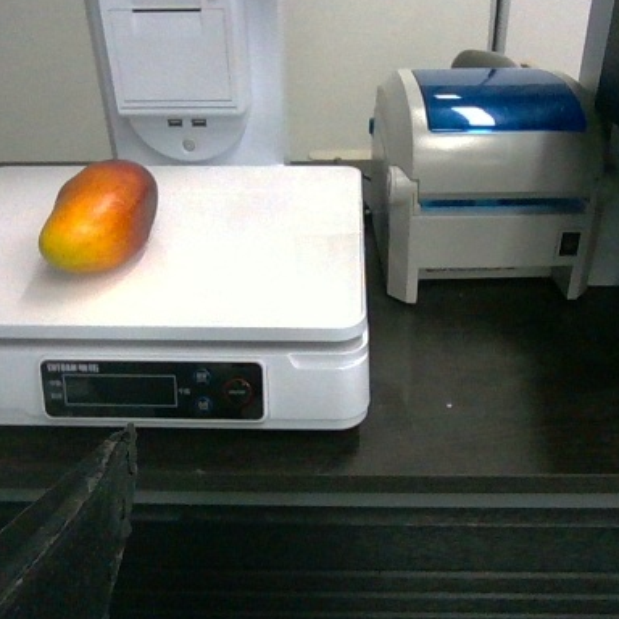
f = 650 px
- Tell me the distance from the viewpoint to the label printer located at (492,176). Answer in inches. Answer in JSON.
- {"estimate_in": 20.0}
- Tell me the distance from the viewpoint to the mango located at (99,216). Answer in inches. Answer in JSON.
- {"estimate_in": 15.9}
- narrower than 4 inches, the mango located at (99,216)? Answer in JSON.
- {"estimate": true}
